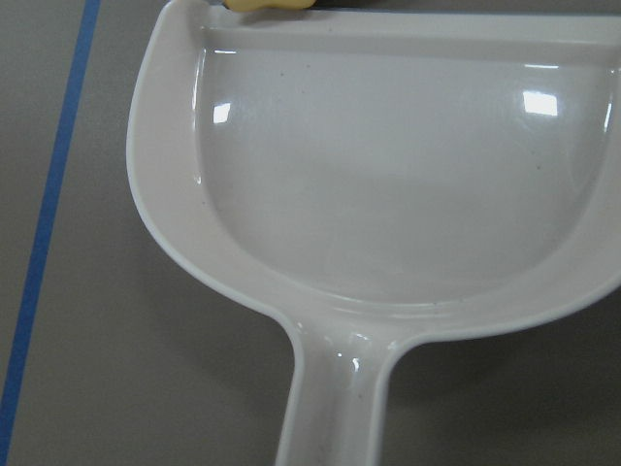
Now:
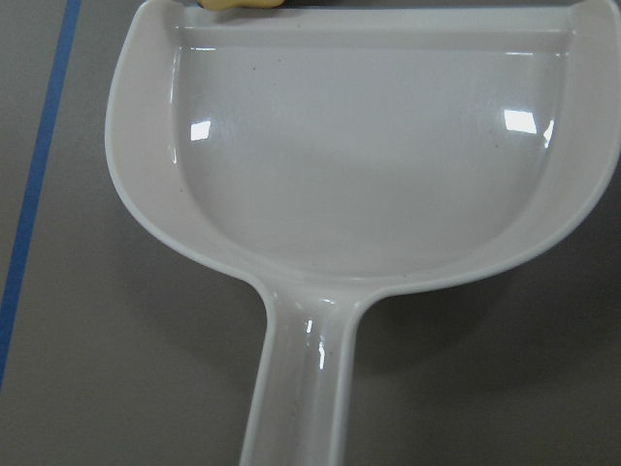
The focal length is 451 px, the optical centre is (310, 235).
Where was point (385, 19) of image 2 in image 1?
[422, 25]
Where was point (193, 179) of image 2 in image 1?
[215, 191]
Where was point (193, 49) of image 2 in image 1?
[217, 51]
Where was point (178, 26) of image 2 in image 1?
[202, 27]
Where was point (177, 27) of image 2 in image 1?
[201, 28]
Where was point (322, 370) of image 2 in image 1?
[351, 414]
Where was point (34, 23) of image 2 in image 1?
[53, 20]
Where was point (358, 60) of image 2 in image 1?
[392, 69]
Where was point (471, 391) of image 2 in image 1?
[502, 429]
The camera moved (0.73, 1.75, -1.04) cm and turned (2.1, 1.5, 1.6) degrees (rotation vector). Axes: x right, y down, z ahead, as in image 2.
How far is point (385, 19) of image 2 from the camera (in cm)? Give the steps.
Match in image 1: (422, 25)
Lens distortion: small
With the camera's turn undone = (422, 25) rotated by (-2.1, -1.5, -1.6) degrees = (402, 43)
Parallax in y = 43 − 19 = 24 px
Pixels from centre = 43 − 235 = -192 px
Depth = (focal length × move down − pixels from centre × move ahead) ÷ parallax = (451 × 1.75 − (-192) × (-1.04)) ÷ 24 = (789.25 − 199.68) ÷ 24 = 589.57 ÷ 24 = 24.6 cm
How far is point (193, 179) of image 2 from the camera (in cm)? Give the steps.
Match in image 1: (215, 191)
Lens distortion: small
With the camera's turn undone = (215, 191) rotated by (-2.1, -1.5, -1.6) degrees = (202, 210)
Parallax in y = 210 − 179 = 31 px
Pixels from centre = 210 − 235 = -25 px
Depth = (focal length × move down − pixels from centre × move ahead) ÷ parallax = (451 × 1.75 − (-25) × (-1.04)) ÷ 31 = (789.25 − 26) ÷ 31 = 763.25 ÷ 31 = 24.6 cm
